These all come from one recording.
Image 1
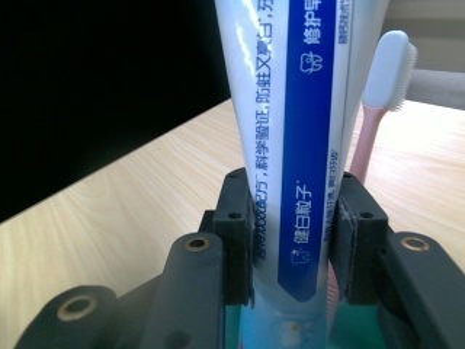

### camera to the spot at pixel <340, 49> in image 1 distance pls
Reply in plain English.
I'd say 0.068 m.

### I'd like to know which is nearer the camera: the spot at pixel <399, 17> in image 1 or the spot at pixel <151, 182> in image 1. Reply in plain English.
The spot at pixel <151, 182> in image 1 sits closer.

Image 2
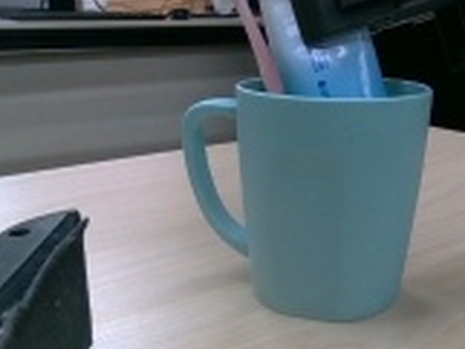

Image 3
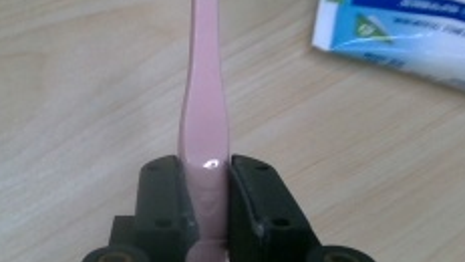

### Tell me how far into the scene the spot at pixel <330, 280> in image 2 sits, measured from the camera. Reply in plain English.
About 0.272 m from the camera.

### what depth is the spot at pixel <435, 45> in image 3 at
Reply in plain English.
0.205 m from the camera.

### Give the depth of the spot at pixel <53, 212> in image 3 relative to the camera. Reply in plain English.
0.145 m from the camera.

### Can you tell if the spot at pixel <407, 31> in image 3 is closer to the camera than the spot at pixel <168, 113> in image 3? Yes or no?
no

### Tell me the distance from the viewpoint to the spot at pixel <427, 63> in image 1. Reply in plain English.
Roughly 1.222 m from the viewpoint.

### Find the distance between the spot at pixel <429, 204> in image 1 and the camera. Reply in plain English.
Roughly 0.239 m from the viewpoint.

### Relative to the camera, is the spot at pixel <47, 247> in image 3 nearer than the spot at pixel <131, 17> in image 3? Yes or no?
yes

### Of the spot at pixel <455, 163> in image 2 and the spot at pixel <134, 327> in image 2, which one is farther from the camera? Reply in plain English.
The spot at pixel <455, 163> in image 2 is the more distant one.

